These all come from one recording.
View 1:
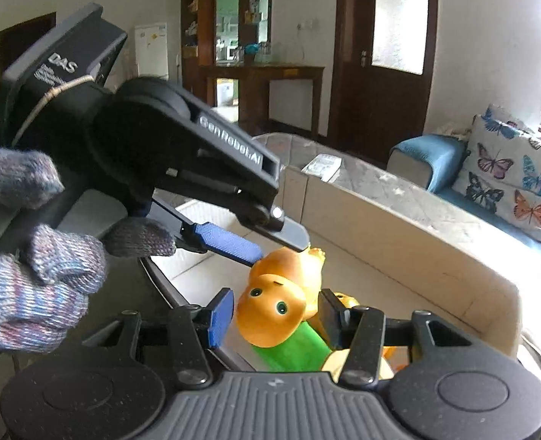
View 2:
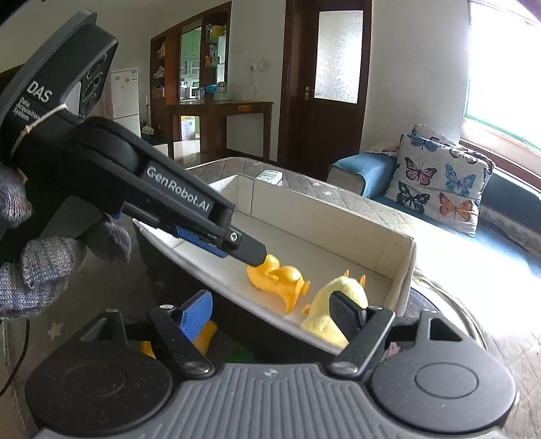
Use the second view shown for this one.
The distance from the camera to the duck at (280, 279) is 24.7 cm.
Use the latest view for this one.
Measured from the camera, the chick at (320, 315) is 18.8 cm away.
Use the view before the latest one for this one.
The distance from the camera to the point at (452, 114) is 146.1 cm.
